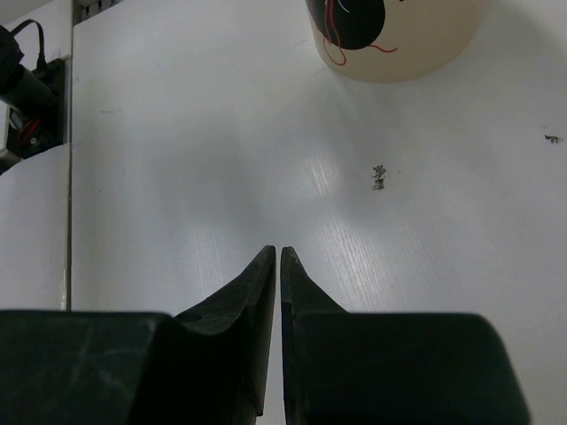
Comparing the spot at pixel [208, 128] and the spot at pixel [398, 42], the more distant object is the spot at pixel [208, 128].
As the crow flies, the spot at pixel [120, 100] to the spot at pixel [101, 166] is 0.116 m.
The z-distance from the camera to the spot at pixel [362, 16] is 0.337 m.
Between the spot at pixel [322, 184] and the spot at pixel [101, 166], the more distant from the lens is the spot at pixel [101, 166].
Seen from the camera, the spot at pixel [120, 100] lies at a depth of 0.531 m.
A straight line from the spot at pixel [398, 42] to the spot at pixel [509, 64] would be 0.131 m long.
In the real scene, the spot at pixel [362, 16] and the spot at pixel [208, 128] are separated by 0.231 m, point to point.
